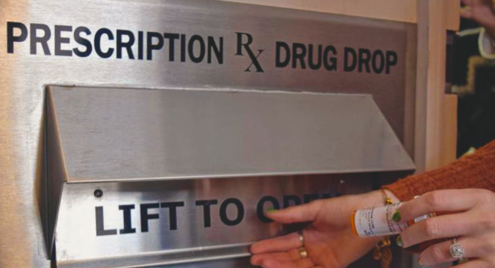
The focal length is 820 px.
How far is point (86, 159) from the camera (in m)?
0.715
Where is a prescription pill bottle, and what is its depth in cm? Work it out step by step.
Pixel: (380, 221)
Edges: (350, 223), (433, 216)
Size in the image = √((433 − 350)² + (223 − 216)²) = 83 px
True size ≈ 7.7 cm
Distance from the camera = focal length × true size / size in the image = 820 × 7.7 / 83 = 76.1 cm
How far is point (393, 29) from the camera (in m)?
0.911
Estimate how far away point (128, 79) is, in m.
0.784
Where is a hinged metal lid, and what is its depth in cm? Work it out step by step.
Pixel: (219, 133)
Edges: (58, 131), (400, 143)
Size in the image = √((400 − 58)² + (143 − 131)²) = 342 px
True size ≈ 32.4 cm
Distance from the camera = focal length × true size / size in the image = 820 × 32.4 / 342 = 77.7 cm
